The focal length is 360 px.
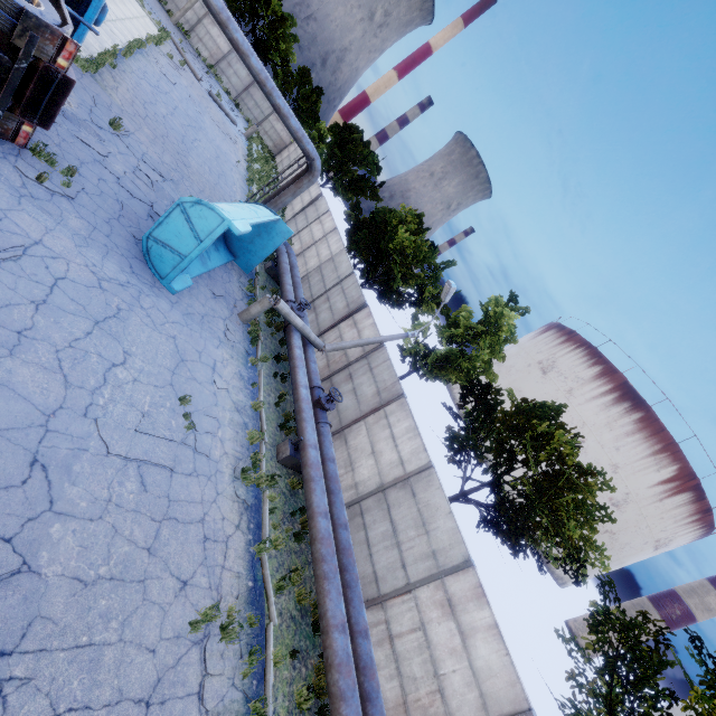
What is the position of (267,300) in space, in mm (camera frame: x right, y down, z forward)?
(-3247, -2077, 12906)

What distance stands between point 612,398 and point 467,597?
7368 centimetres

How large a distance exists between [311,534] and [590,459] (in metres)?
74.2

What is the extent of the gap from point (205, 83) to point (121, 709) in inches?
1492

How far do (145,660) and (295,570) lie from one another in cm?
392

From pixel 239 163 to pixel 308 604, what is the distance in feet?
88.1

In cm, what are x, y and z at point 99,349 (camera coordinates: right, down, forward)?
(-534, -17, 738)

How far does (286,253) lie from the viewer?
1902 cm

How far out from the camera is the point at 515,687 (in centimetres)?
776

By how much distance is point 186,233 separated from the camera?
32.2 ft

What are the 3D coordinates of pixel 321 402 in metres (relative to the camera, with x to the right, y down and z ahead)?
(-1.25, 1.52, 12.32)

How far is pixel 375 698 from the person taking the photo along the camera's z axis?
7.29m

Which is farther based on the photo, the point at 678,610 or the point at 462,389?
the point at 678,610

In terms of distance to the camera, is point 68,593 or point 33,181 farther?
point 33,181

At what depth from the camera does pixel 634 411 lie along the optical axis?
214 feet

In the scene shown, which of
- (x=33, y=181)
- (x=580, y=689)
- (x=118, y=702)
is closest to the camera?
(x=118, y=702)

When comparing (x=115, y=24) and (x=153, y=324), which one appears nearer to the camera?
(x=153, y=324)

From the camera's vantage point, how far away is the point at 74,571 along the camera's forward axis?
511 cm

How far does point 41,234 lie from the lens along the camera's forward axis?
25.0 ft

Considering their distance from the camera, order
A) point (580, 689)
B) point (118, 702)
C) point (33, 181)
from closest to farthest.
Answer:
point (118, 702) → point (33, 181) → point (580, 689)

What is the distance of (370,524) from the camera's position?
37.4ft

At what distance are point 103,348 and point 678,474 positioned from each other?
281 feet

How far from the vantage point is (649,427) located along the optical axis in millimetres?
64125
